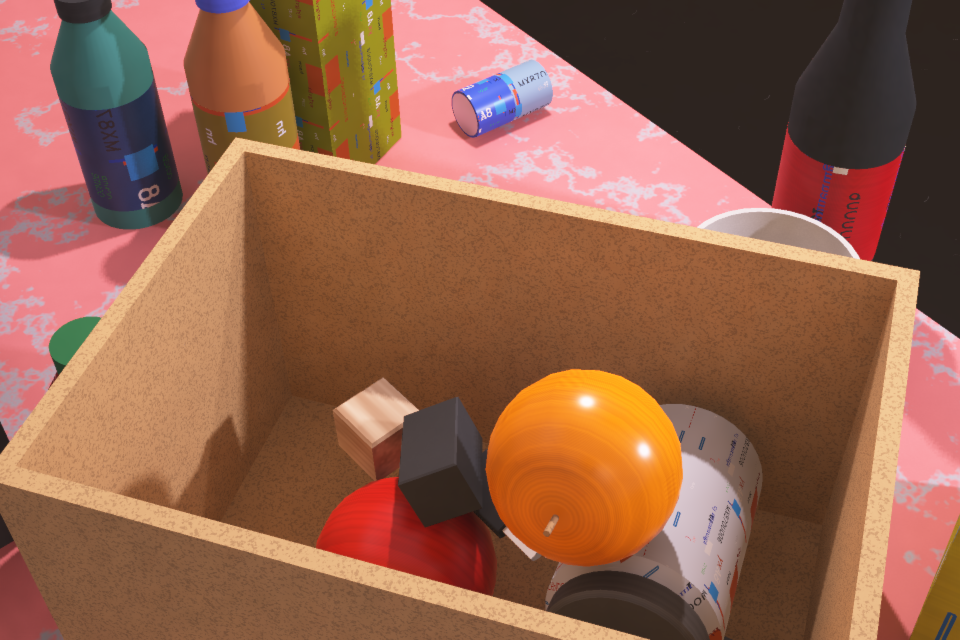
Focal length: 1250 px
1. is the block near <441, 462> closer than 100 centimetres to the camera
yes
2. depth check: the battery near <502, 98> beyond the spot at <706, 135>?
no
3. is the camera less than 100 centimetres away from the bottle near <114, 116>
yes
4. Give me the range from the camera to the spot at <876, 283>. Roughly is fine.
That's 50 centimetres.
